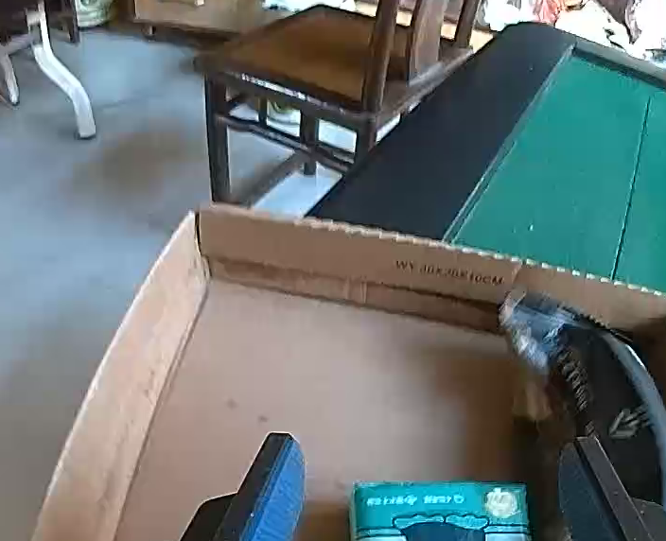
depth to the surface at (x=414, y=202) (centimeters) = 30
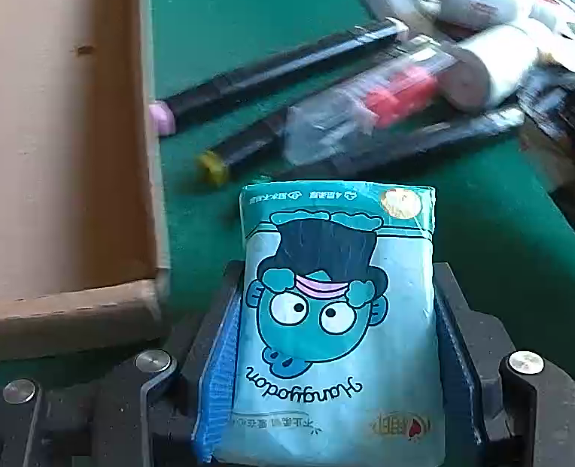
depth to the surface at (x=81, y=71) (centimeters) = 20
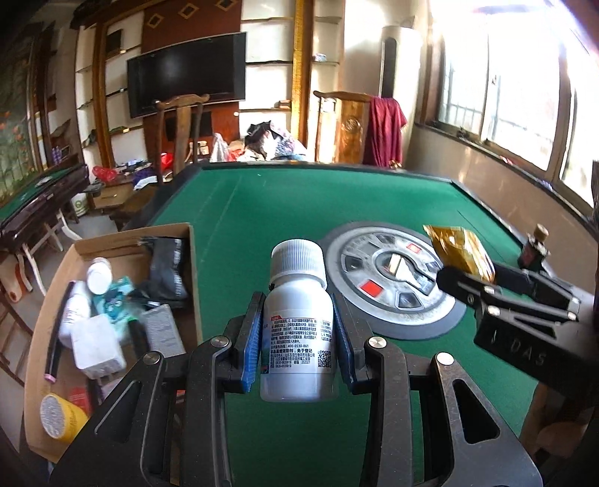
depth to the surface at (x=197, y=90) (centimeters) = 161
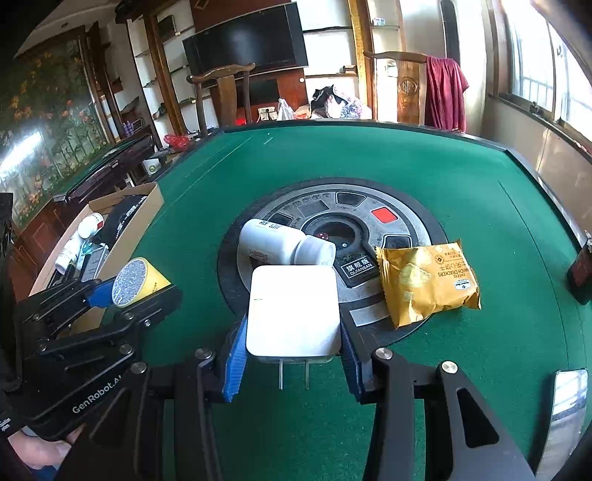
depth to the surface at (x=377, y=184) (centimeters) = 27
